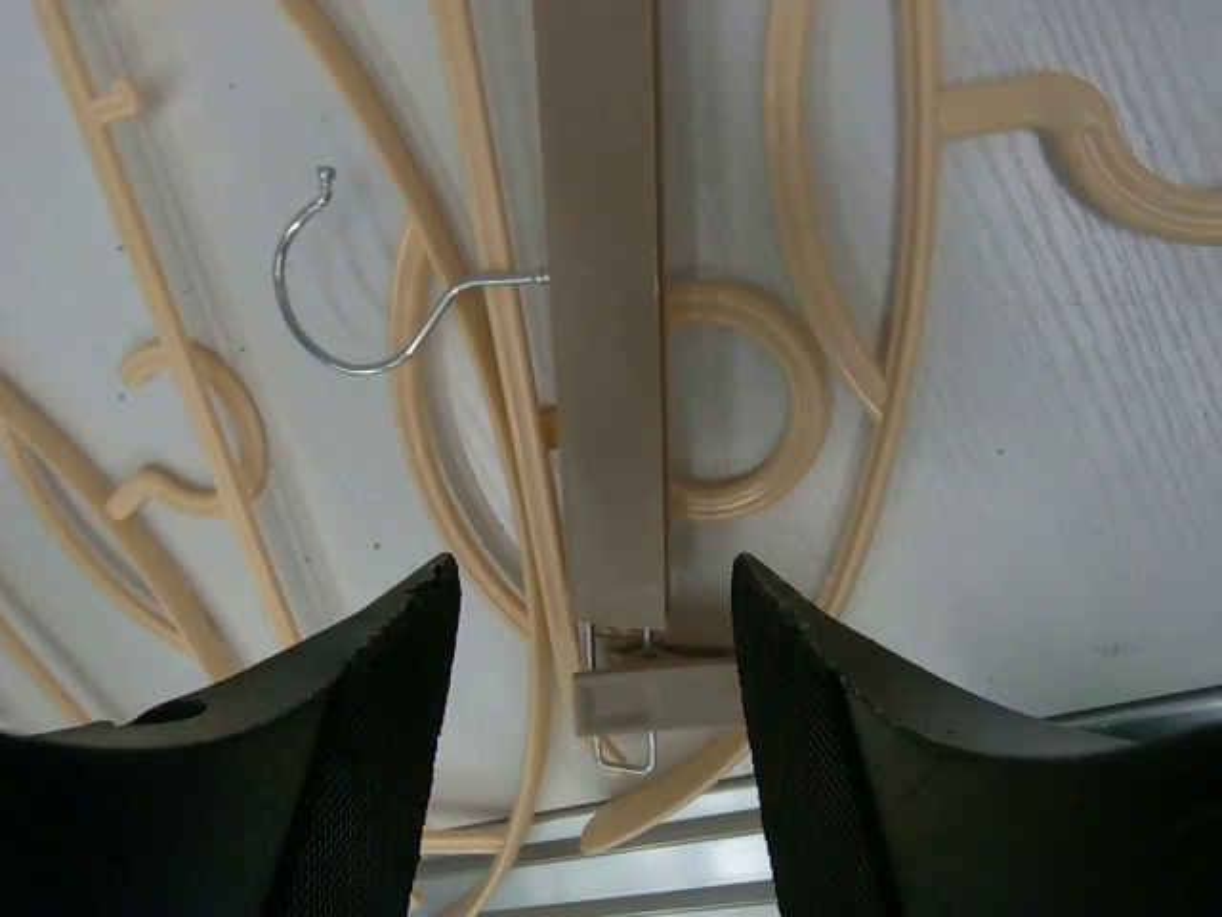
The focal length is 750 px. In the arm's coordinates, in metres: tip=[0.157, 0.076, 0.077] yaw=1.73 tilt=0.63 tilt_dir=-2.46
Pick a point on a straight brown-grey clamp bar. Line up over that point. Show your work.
Straight brown-grey clamp bar: pixel (596, 46)
Going straight down, the gripper lands at: (663, 477)
Offset right in the image ≈ -0.017 m
Offset up in the image ≈ 0.102 m
Image right, in the arm's axes = (cos(yaw), sin(yaw)) = (cos(1.73), sin(1.73)) = (-0.159, 0.987)
Image up, in the arm's axes = (-sin(yaw), cos(yaw)) = (-0.987, -0.159)
Move = offset right * image right + offset up * image up = -0.017 * (-0.159, 0.987) + 0.102 * (-0.987, -0.159) = (-0.098, -0.033) m
Goal = tip + move = (0.157, 0.076) + (-0.098, -0.033) = (0.059, 0.043) m
Length of the move = sqrt((-0.098)^2 + (-0.033)^2) = 0.103 m
Lined up before moving (within 0.02 m)? 0.103 >= 0.02, so no
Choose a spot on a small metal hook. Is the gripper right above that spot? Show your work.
Small metal hook: pixel (506, 277)
Going straight down, the gripper lands at: (663, 477)
Offset right in the image ≈ -0.049 m
Offset up in the image ≈ 0.049 m
Image right, in the arm's axes = (cos(yaw), sin(yaw)) = (cos(1.73), sin(1.73)) = (-0.159, 0.987)
Image up, in the arm's axes = (-sin(yaw), cos(yaw)) = (-0.987, -0.159)
Move = offset right * image right + offset up * image up = -0.049 * (-0.159, 0.987) + 0.049 * (-0.987, -0.159) = (-0.041, -0.056) m
Goal = tip + move = (0.157, 0.076) + (-0.041, -0.056) = (0.116, 0.020) m
Length of the move = sqrt((-0.041)^2 + (-0.056)^2) = 0.069 m
Lined up (within 0.02 m)? 0.069 >= 0.02, so no
